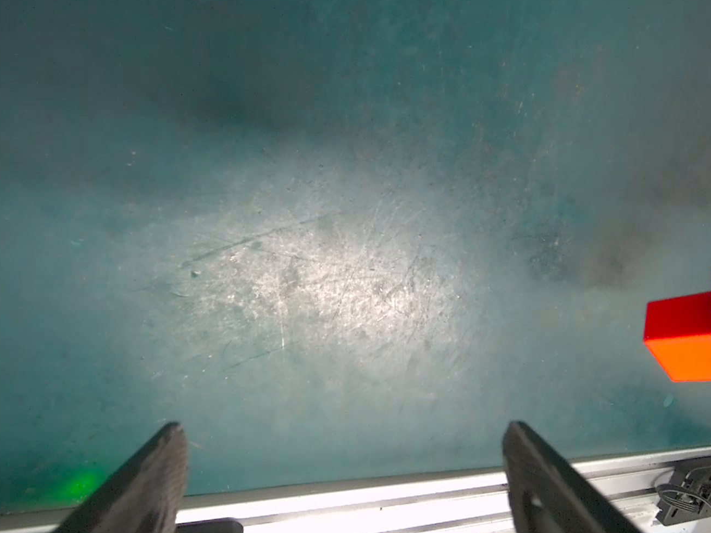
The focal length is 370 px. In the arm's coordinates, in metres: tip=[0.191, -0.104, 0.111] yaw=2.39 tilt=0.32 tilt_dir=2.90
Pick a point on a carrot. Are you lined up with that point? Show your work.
Carrot: pixel (710, 356)
Spot straight below the gripper: (290, 289)
Offset right in the picture ≈ 0.190 m
Offset up in the picture ≈ -0.024 m
Picture right, in the arm's axes = (cos(yaw), sin(yaw)) = (cos(2.39), sin(2.39)) = (-0.731, 0.683)
Picture up, in the arm's axes = (-sin(yaw), cos(yaw)) = (-0.683, -0.731)
Move = offset right × picture right + offset up × picture up = 0.190 × (-0.731, 0.683) + (-0.024) × (-0.683, -0.731) = (-0.122, 0.147) m
New position = tip + move = (0.191, -0.104) + (-0.122, 0.147) = (0.069, 0.043) m
Length of the move = √((-0.122)² + 0.147²) = 0.191 m
Lined up (within 0.02 m)? 0.191 ≥ 0.02, so no
